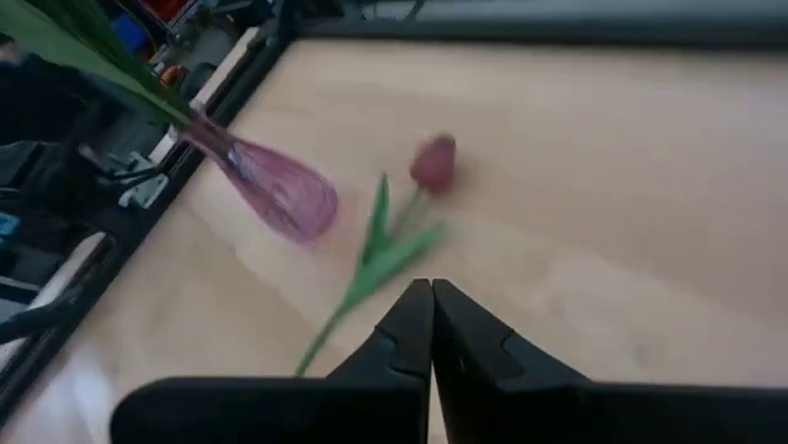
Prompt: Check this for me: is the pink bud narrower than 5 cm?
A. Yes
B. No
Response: A

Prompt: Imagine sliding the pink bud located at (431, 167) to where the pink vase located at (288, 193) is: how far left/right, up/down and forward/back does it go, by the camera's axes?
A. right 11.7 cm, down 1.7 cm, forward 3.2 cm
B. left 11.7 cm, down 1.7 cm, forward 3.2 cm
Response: B

